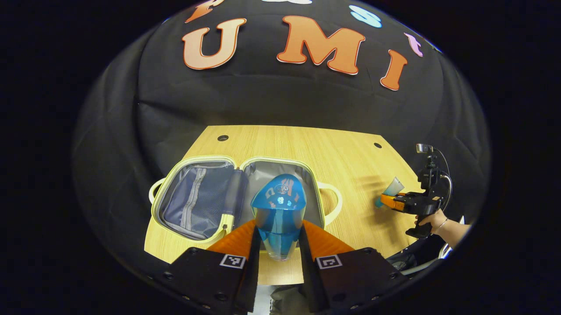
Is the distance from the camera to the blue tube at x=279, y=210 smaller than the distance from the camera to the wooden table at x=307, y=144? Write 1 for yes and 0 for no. 1
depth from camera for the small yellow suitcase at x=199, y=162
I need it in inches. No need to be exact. ~17 in
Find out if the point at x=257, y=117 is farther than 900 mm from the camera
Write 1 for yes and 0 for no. 0
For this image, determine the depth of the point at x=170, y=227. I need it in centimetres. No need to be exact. ~24 cm
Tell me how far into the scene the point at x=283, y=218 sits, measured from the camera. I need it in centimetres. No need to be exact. ~10 cm
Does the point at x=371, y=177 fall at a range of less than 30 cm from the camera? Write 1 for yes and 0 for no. 0
